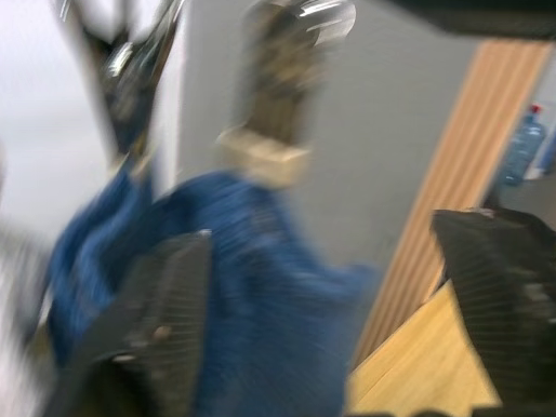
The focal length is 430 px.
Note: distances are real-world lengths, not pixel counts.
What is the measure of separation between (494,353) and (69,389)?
74 mm

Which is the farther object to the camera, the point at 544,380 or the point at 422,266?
the point at 422,266

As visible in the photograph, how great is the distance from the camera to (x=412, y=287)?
1.252 ft

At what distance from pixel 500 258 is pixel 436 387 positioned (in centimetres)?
26.2

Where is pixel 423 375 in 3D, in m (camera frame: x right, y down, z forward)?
(0.108, 0.124, 0.308)

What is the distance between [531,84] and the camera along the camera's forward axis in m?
0.295

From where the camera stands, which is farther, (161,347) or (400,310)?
(400,310)

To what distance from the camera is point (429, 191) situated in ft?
1.134

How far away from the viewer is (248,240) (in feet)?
0.376

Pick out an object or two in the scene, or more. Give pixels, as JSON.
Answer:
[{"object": "blue sock", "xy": [237, 279]}]

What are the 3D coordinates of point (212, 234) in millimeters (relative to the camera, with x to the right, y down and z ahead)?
(-18, 7, 115)

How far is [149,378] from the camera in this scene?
2.76 inches

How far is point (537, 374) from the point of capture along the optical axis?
0.226ft

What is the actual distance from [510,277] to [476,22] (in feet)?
0.149

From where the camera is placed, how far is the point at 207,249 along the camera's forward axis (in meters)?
0.104

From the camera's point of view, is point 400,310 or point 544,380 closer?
point 544,380

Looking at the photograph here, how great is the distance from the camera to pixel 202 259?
0.100 meters

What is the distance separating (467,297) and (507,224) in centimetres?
2.0
